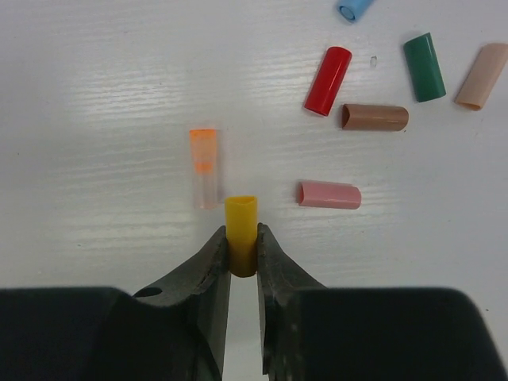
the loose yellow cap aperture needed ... 12 mm
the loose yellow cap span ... 33 mm
